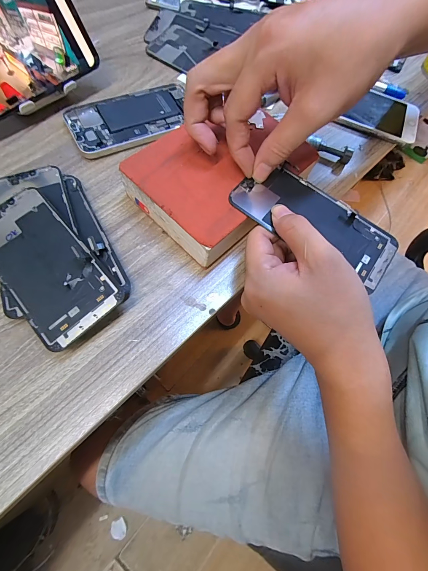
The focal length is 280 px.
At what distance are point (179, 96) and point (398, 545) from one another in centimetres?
46.7

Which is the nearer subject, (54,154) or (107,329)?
(107,329)

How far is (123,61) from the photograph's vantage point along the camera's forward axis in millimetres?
357

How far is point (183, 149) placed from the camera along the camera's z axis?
0.26 m

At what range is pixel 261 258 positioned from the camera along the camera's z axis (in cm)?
21.3

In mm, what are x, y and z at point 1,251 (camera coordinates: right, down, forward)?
(-176, -28, 229)

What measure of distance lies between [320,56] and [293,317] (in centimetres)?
16.7

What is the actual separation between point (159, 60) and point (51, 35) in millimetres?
132

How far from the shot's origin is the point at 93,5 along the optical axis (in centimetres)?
39.3

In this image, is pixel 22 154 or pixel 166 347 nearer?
pixel 166 347

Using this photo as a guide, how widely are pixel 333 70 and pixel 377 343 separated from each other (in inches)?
7.14

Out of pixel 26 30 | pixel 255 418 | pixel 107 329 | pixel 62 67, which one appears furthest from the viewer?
pixel 255 418

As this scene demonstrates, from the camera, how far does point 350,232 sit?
0.24 metres

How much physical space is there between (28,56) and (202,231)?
25.1cm

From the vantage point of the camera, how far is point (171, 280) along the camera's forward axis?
251 millimetres

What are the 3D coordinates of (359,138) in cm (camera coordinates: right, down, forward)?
(18.1, -18.2, 34.5)

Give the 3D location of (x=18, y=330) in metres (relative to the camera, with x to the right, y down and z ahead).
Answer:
(-0.156, 0.036, 0.221)

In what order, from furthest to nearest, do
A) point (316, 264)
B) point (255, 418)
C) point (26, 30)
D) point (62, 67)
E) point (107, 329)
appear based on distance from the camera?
point (255, 418) > point (62, 67) > point (26, 30) > point (107, 329) > point (316, 264)

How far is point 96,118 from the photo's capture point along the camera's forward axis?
30.3 centimetres

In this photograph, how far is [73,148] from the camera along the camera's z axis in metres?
0.29

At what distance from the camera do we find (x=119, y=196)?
0.28m

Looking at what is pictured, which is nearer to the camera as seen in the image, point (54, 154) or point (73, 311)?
point (73, 311)

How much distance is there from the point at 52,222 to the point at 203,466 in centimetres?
31.3
